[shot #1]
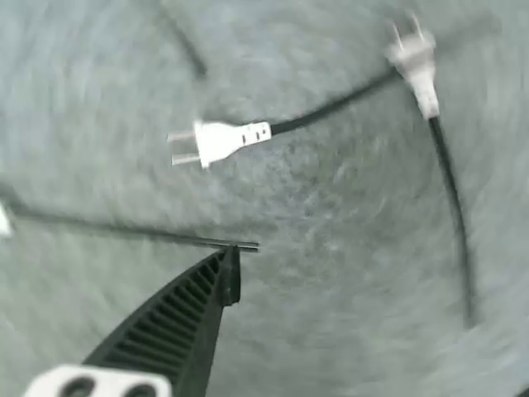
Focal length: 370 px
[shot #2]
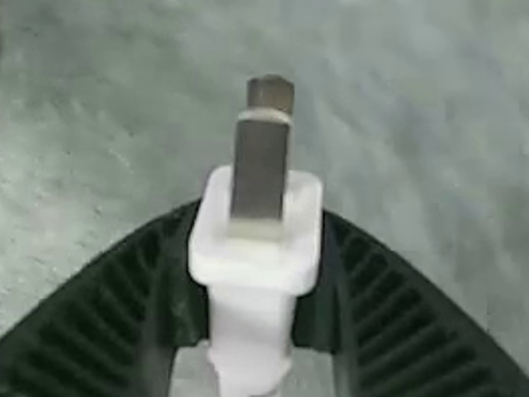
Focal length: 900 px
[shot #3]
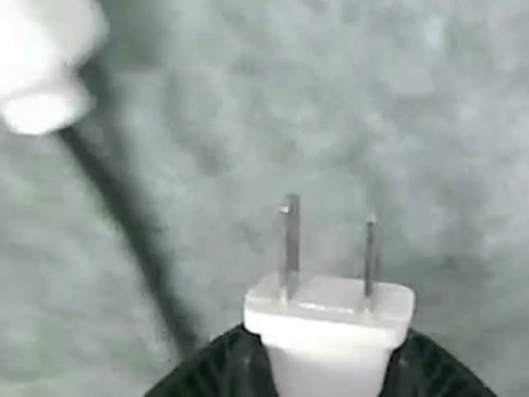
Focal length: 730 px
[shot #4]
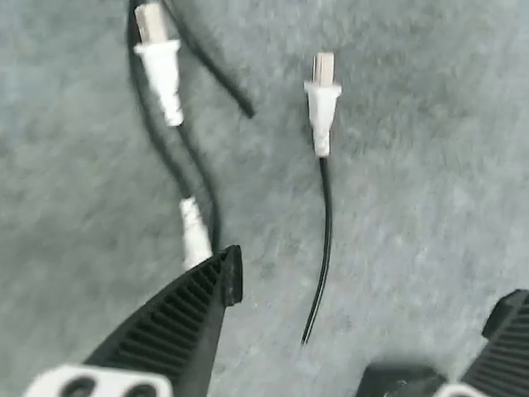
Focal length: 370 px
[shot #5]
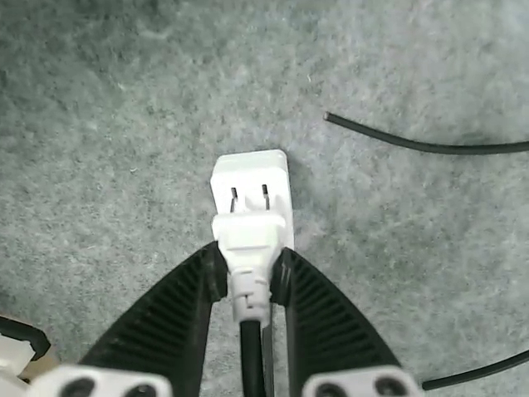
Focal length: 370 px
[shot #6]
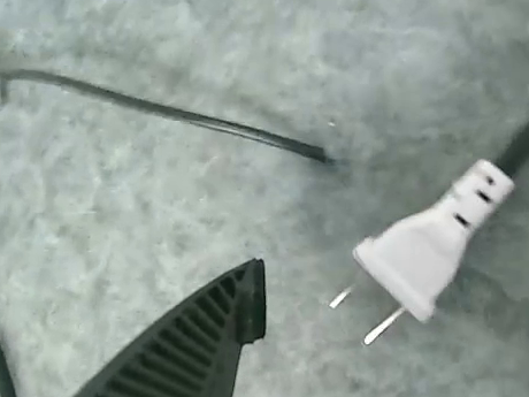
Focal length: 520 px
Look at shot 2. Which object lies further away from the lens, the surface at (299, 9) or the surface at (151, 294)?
the surface at (299, 9)
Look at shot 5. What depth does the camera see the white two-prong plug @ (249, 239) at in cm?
12.3 cm from the camera.
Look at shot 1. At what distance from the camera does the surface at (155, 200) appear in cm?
20.2 cm, roughly.
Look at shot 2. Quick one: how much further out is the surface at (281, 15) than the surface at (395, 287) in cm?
Just about 5.0 cm.
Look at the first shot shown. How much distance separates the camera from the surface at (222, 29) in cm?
That's 20.1 cm.
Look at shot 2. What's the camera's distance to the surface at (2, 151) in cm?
It's roughly 22.0 cm from the lens.
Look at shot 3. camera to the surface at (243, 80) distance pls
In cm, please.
Roughly 11.7 cm.
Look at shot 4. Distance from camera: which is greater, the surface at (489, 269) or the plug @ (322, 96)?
The surface at (489, 269) is further away.
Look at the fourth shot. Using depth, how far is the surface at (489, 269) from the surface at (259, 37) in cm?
Straight line: 23.1 cm.
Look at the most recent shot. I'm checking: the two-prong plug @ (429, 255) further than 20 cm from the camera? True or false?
false
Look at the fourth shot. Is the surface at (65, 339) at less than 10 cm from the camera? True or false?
false
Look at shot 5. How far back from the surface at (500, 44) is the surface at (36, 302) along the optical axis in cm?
Around 6.3 cm deeper.
